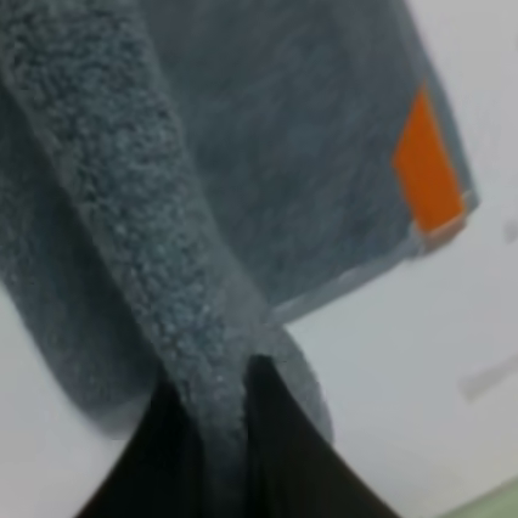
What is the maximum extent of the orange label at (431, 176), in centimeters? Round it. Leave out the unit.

4

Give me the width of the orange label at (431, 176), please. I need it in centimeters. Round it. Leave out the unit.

2

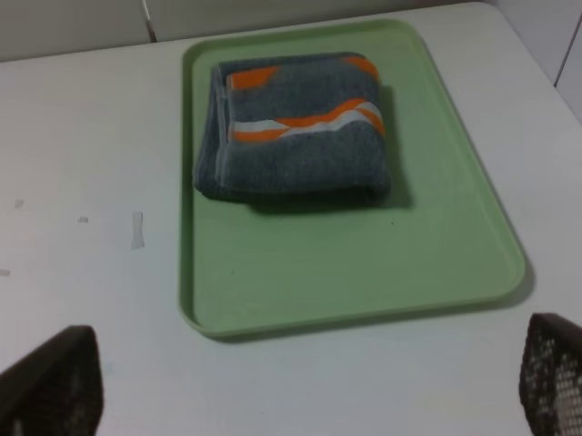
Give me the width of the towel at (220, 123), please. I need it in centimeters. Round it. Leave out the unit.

16

